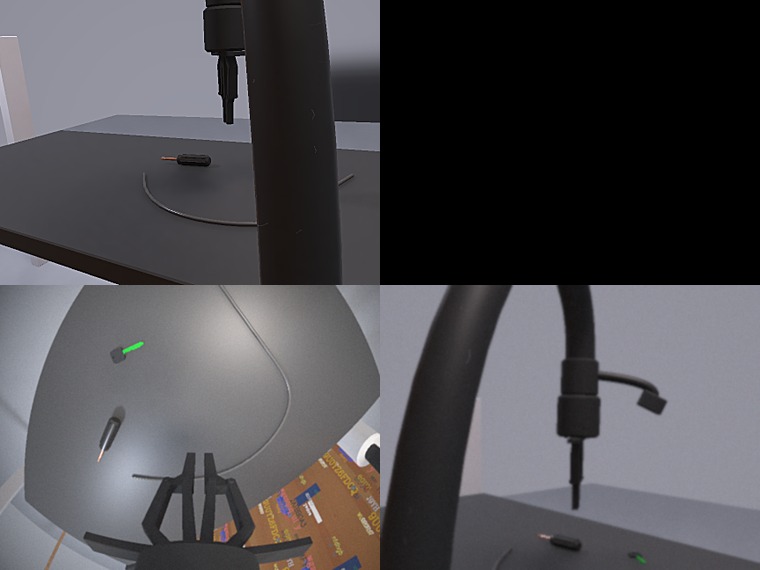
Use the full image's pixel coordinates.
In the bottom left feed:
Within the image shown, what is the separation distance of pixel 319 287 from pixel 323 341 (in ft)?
0.289

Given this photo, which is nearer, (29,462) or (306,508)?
(29,462)

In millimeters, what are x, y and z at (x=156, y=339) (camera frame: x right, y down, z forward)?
(-47, -118, 223)

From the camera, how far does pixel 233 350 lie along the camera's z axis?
22.3cm

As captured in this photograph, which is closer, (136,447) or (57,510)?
(136,447)

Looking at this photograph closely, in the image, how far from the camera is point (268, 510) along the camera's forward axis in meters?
0.617

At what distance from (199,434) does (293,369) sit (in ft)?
0.581

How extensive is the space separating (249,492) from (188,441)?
173 mm

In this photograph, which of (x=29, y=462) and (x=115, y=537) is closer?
(x=29, y=462)

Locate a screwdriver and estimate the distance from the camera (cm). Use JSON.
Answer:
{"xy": [108, 434], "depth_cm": 27.2}

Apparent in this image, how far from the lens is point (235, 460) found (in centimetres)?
30.3

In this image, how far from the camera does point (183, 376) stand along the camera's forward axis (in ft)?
0.802

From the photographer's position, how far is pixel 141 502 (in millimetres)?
372

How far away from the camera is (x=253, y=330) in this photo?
20.3cm

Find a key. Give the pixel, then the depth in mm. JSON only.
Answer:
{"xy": [121, 352], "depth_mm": 229}

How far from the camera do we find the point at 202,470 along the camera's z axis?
12.48 inches

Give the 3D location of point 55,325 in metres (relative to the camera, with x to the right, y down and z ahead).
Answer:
(-0.992, -0.733, 0.917)

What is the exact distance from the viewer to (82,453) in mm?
321

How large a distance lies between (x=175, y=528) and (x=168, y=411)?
31.7 centimetres
